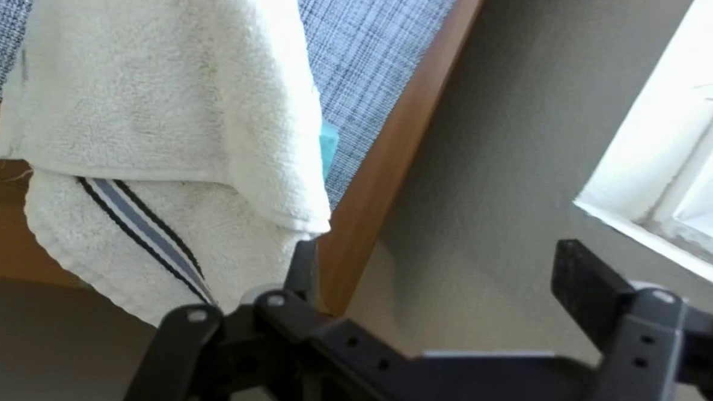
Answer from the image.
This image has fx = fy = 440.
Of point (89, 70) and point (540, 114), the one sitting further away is point (540, 114).
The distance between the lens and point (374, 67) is 36 cm.
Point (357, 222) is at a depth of 41 cm.
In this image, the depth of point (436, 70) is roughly 37 cm.
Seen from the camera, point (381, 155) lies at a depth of 39 cm.
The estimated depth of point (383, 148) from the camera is 39 cm.
